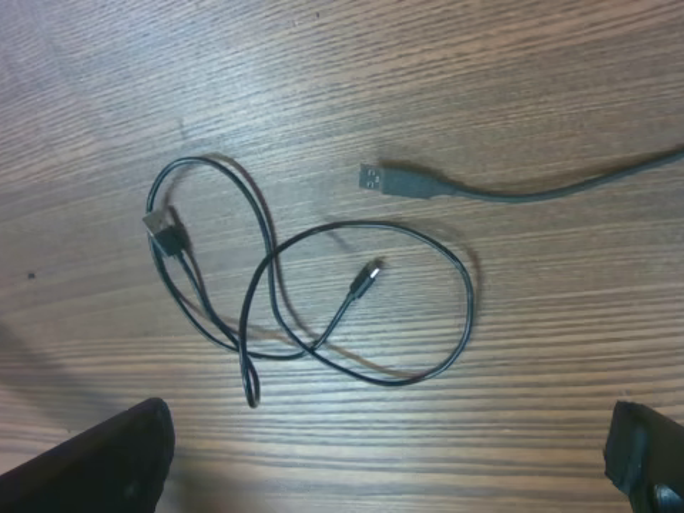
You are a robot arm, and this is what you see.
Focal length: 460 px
- the small plug at (166, 228) side relative to gripper (left/right): left
- the small plug at (166, 228) depth: 283 mm
